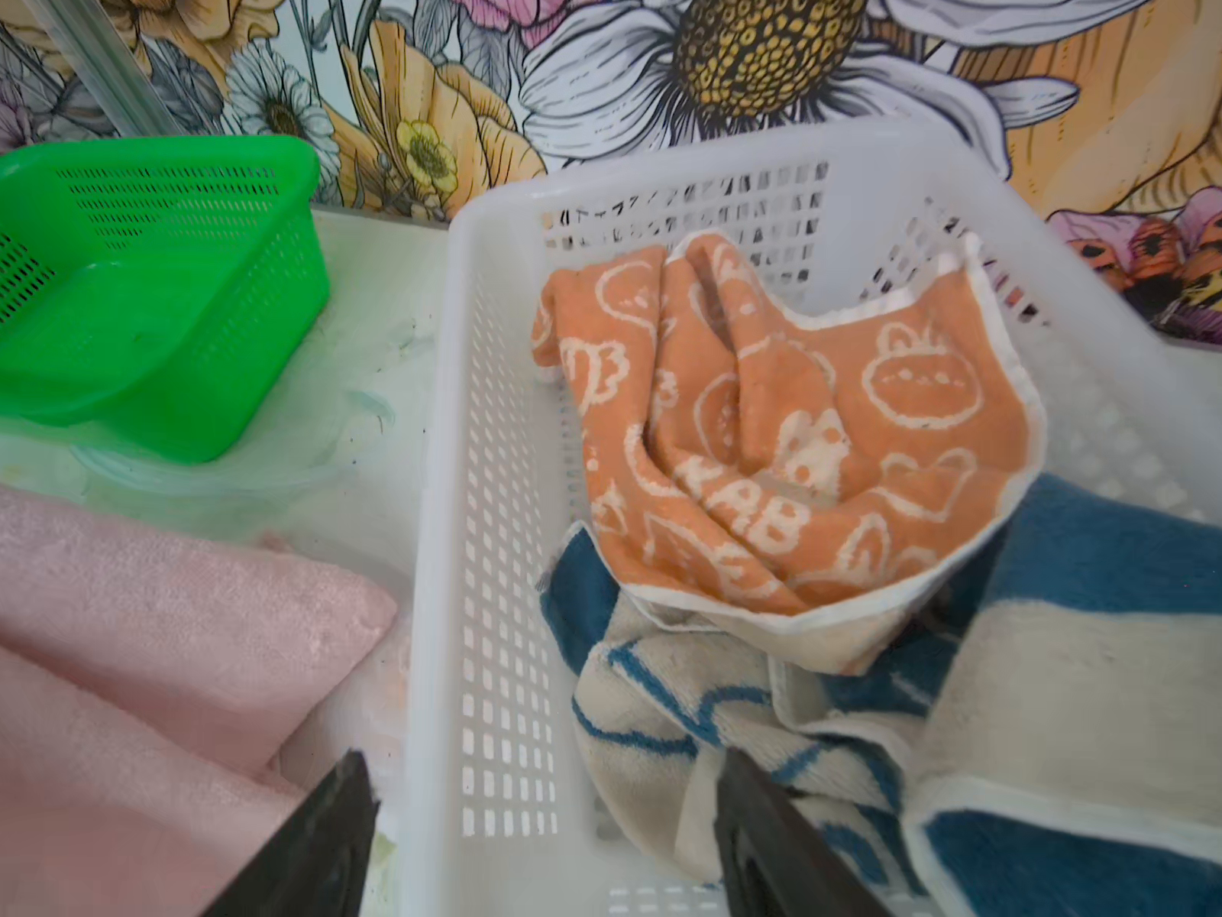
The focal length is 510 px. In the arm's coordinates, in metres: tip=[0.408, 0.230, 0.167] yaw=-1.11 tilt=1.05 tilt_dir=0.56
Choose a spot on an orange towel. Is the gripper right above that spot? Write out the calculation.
Orange towel: at (809, 456)
Where the gripper would land: (597, 816)
Gap right in the picture: about 0.104 m
Gap up in the picture: about 0.122 m
Picture right, in the arm's axes = (cos(yaw), sin(yaw)) = (cos(-1.11), sin(-1.11)) = (0.445, -0.896)
Picture up, in the arm's axes = (-sin(yaw), cos(yaw)) = (0.896, 0.445)
Move = gap right * picture right + gap up * picture up = 0.104 * (0.445, -0.896) + 0.122 * (0.896, 0.445) = (0.156, -0.039) m
Target = tip + move = (0.408, 0.230) + (0.156, -0.039) = (0.564, 0.191) m
Distance to move = sqrt(0.156^2 + (-0.039)^2) = 0.161 m
Lined up (within 0.02 m)? 0.161 >= 0.02, so no
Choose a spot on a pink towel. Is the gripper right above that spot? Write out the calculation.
Pink towel: at (76, 670)
Where the gripper would land: (597, 816)
Gap right in the picture: about -0.203 m
Gap up in the picture: about 0.047 m
Picture right, in the arm's axes = (cos(yaw), sin(yaw)) = (cos(-1.11), sin(-1.11)) = (0.445, -0.896)
Picture up, in the arm's axes = (-sin(yaw), cos(yaw)) = (0.896, 0.445)
Move = gap right * picture right + gap up * picture up = -0.203 * (0.445, -0.896) + 0.047 * (0.896, 0.445) = (-0.048, 0.203) m
Target = tip + move = (0.408, 0.230) + (-0.048, 0.203) = (0.360, 0.433) m
Distance to move = sqrt((-0.048)^2 + 0.203^2) = 0.209 m
Lined up (within 0.02 m)? 0.209 >= 0.02, so no
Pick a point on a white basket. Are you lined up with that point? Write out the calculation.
White basket: at (840, 202)
Where the gripper would land: (597, 816)
Gap right in the picture: about 0.162 m
Gap up in the picture: about 0.278 m
Picture right, in the arm's axes = (cos(yaw), sin(yaw)) = (cos(-1.11), sin(-1.11)) = (0.445, -0.896)
Picture up, in the arm's axes = (-sin(yaw), cos(yaw)) = (0.896, 0.445)
Move = gap right * picture right + gap up * picture up = 0.162 * (0.445, -0.896) + 0.278 * (0.896, 0.445) = (0.321, -0.021) m
Target = tip + move = (0.408, 0.230) + (0.321, -0.021) = (0.729, 0.209) m
Distance to move = sqrt(0.321^2 + (-0.021)^2) = 0.322 m
Lined up (within 0.02 m)? 0.322 >= 0.02, so no
